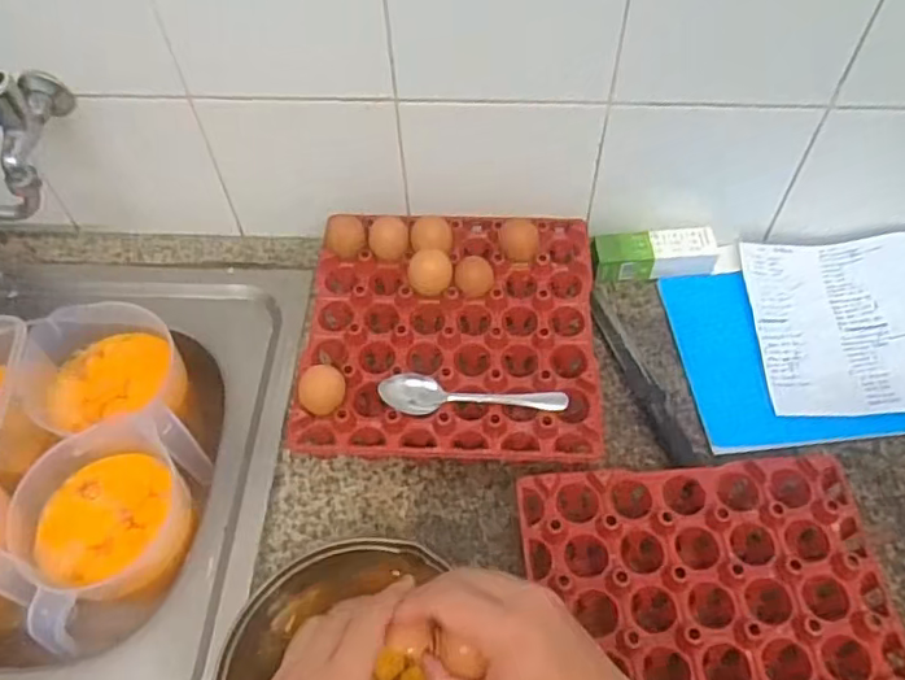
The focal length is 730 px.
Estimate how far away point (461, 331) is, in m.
0.704
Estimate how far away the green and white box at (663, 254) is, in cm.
80.2
